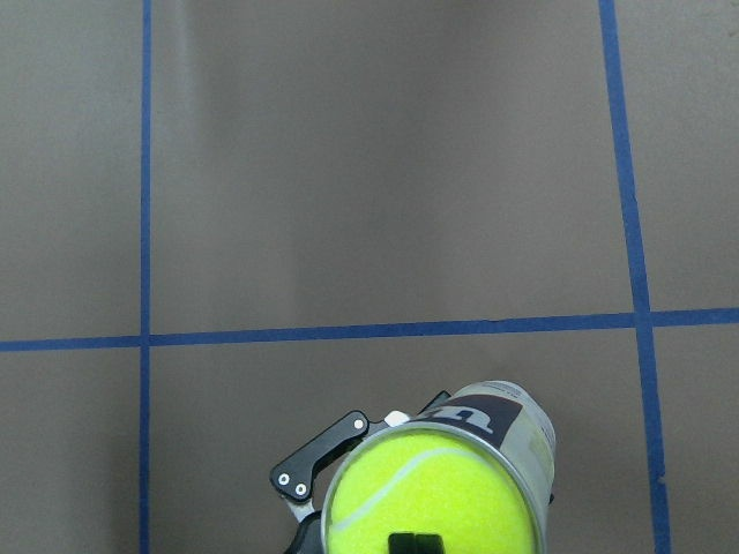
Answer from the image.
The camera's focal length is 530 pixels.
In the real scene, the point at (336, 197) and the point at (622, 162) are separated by 211 mm, point to point.
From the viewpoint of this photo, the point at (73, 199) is 514 mm away.
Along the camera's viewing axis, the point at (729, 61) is 351 mm out.
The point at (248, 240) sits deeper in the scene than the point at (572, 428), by 90 mm.
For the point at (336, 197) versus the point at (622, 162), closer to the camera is the point at (622, 162).
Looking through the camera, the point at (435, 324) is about 396 mm away.
